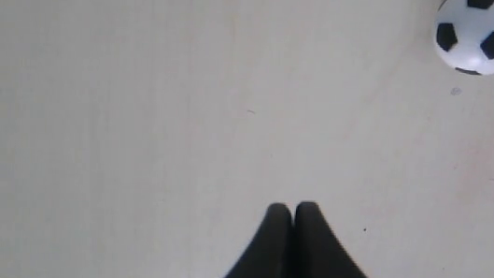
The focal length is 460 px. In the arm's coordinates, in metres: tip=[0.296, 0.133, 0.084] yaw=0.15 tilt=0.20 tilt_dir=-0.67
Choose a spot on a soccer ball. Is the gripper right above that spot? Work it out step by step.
Soccer ball: pixel (484, 21)
Where the gripper would land: (265, 84)
Offset right in the picture ≈ 0.074 m
Offset up in the picture ≈ 0.037 m
Picture right, in the arm's axes = (cos(yaw), sin(yaw)) = (cos(0.15), sin(0.15)) = (0.989, 0.149)
Picture up, in the arm's axes = (-sin(yaw), cos(yaw)) = (-0.149, 0.989)
Move = offset right * picture right + offset up * picture up = 0.074 * (0.989, 0.149) + 0.037 * (-0.149, 0.989) = (0.068, 0.048) m
New position = tip + move = (0.296, 0.133) + (0.068, 0.048) = (0.364, 0.181) m
Distance to move = sqrt(0.068^2 + 0.048^2) = 0.083 m
Lined up (within 0.02 m)? 0.083 >= 0.02, so no
